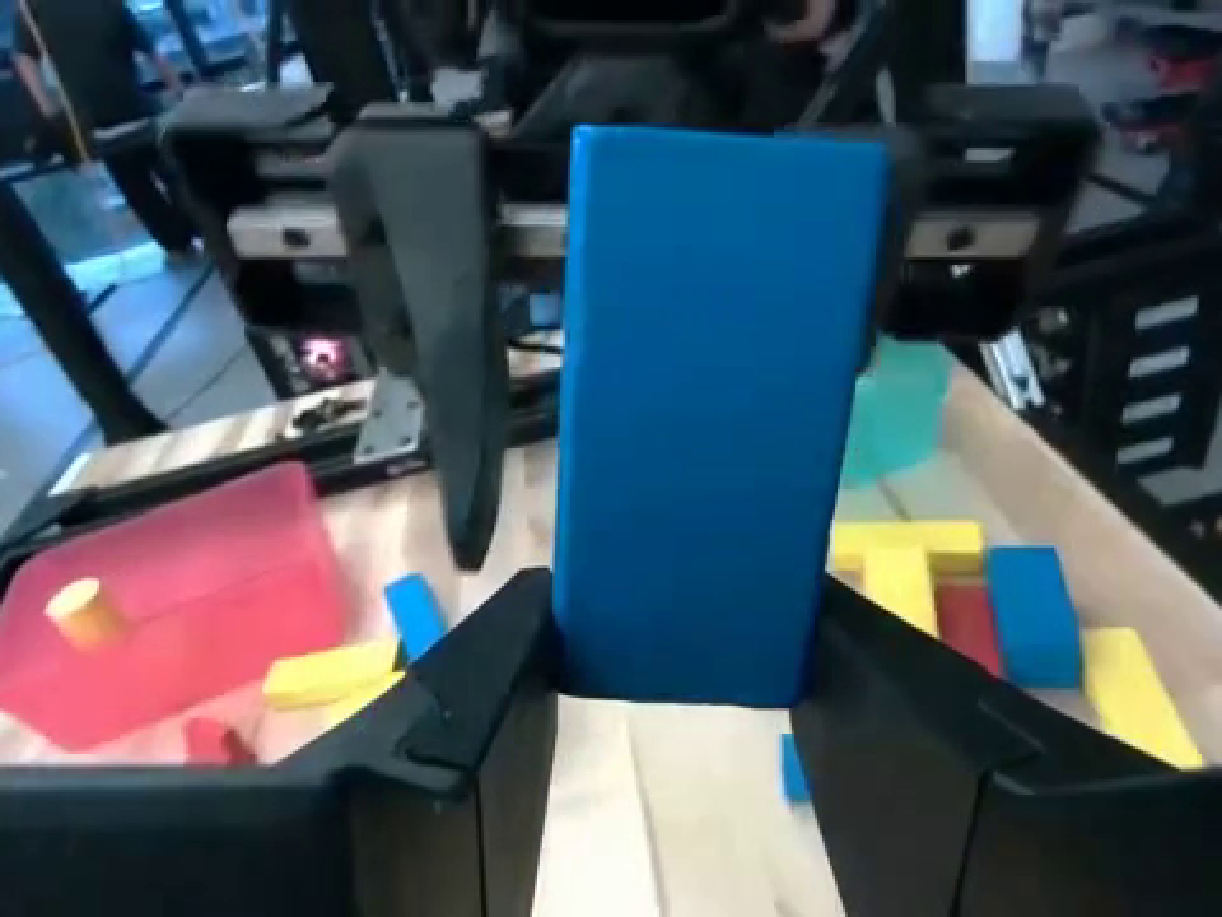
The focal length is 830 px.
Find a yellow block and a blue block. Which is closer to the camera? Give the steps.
Yellow block: at (311, 678), depth: about 44.8 cm
Blue block: at (724, 220), depth: about 7.6 cm
Depths: 7.6 < 44.8
Closer: blue block
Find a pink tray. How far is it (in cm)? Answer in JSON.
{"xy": [202, 650], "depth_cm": 45.6}
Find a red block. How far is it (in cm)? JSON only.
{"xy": [961, 597], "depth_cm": 38.7}
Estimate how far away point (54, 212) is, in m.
3.924
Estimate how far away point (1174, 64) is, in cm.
275.6
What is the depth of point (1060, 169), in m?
0.163
